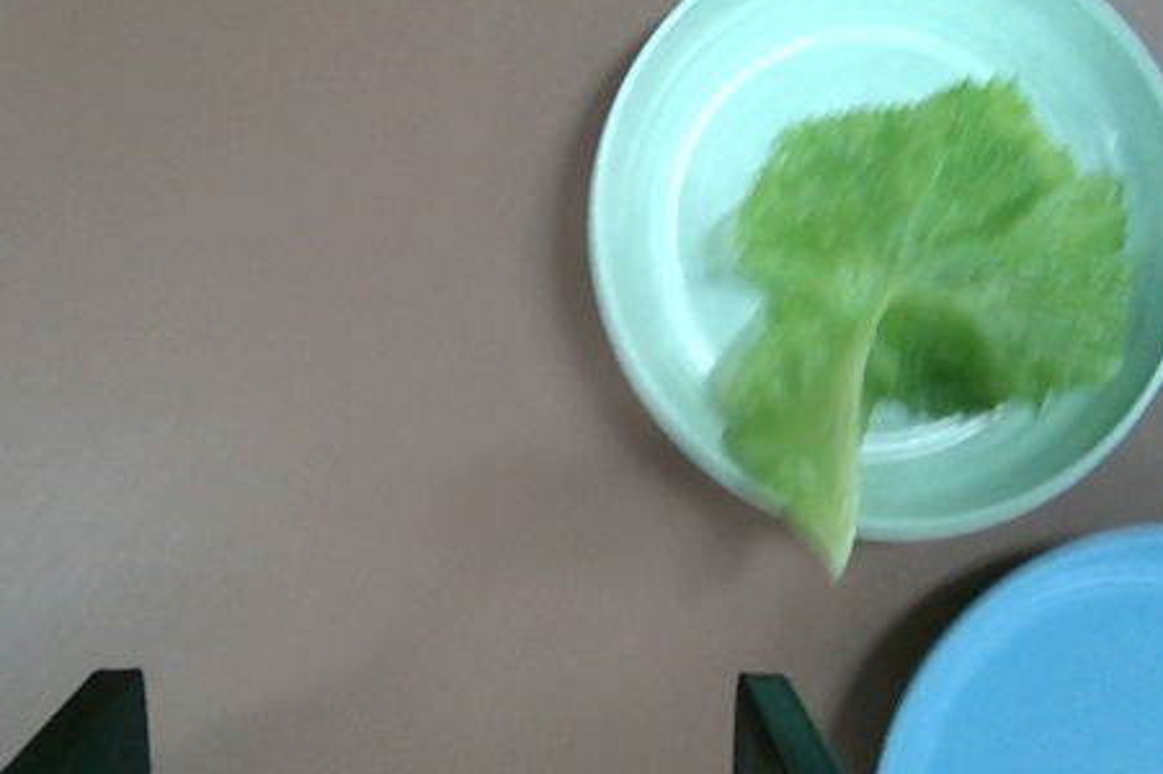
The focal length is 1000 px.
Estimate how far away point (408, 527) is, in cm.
33.3
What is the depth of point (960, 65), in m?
0.339
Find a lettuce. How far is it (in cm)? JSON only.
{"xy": [934, 251], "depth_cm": 32.6}
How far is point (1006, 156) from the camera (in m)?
0.332
